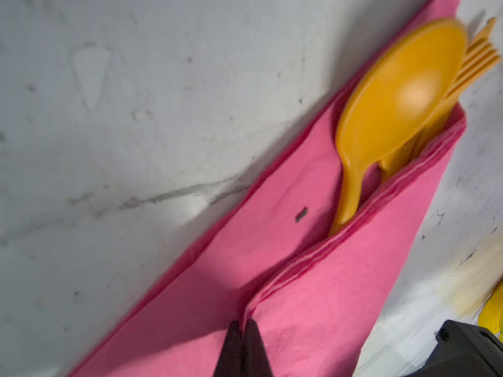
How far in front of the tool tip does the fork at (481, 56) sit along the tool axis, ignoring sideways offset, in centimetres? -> 4.2 cm.
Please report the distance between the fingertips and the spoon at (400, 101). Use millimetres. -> 99 mm.
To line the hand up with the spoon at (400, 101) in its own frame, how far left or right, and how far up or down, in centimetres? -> Right: 5.3 cm; up: 8.1 cm.
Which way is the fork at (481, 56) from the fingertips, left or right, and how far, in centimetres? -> Right: 9.3 cm.
